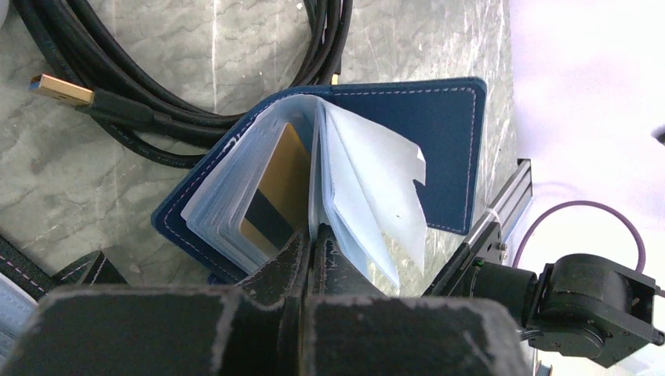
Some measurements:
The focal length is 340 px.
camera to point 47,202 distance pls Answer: approximately 112 mm
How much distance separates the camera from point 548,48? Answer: approximately 482 mm
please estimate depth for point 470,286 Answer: approximately 358 mm
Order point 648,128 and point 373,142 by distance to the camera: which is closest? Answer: point 373,142
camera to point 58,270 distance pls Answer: approximately 116 mm
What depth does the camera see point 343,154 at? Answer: approximately 130 mm
